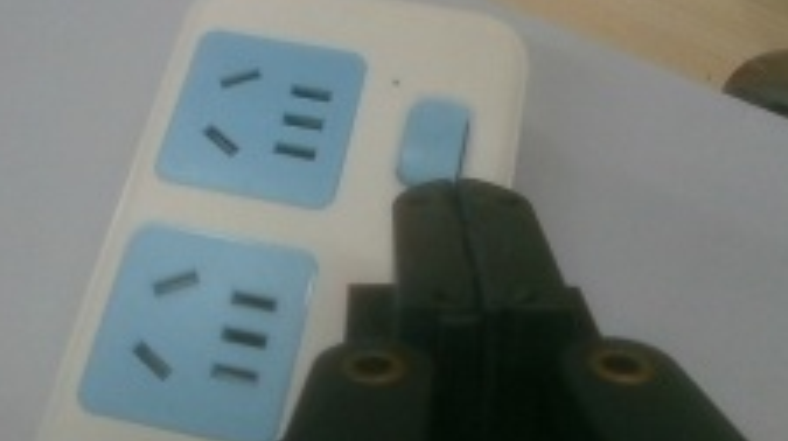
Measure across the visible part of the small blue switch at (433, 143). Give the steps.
True size: about 1.1 cm
Endpoints: (405, 138), (464, 149)
Size in the image = sqrt((464 - 405)^2 + (149 - 138)^2) = 60 px
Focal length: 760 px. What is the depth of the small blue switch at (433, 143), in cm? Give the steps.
Distance = focal length * true size / size in the image = 760 * 1.1 / 60 = 13.9 cm
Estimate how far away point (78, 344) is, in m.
0.130
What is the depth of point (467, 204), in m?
0.108
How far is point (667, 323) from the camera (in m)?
0.162
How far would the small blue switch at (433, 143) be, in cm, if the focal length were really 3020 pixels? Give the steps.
Distance = focal length * true size / size in the image = 3020 * 1.1 / 60 = 55.4 cm
